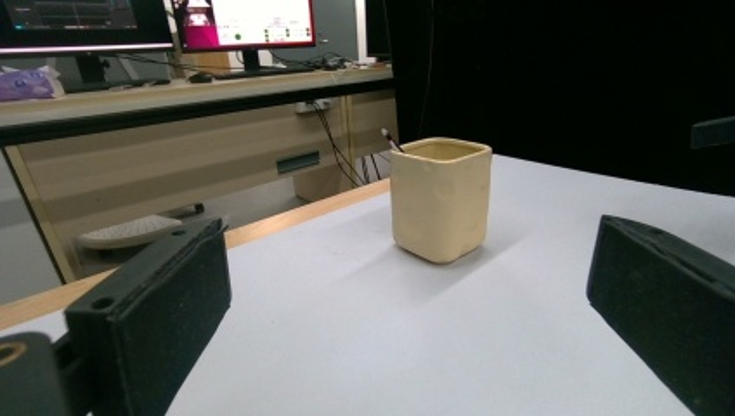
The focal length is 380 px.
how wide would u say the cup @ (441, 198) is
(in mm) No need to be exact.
97 millimetres.

